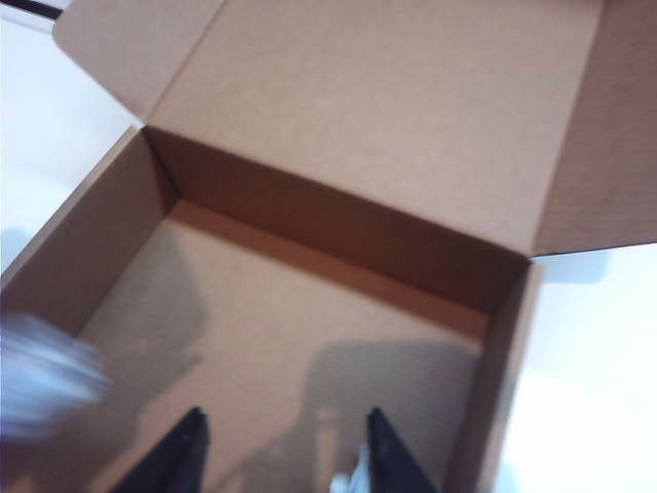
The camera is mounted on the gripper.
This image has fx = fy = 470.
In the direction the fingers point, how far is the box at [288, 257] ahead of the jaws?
Around 15.7 centimeters.

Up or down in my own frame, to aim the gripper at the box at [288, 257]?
Down.

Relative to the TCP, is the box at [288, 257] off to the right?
No.

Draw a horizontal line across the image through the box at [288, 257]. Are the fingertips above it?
No.

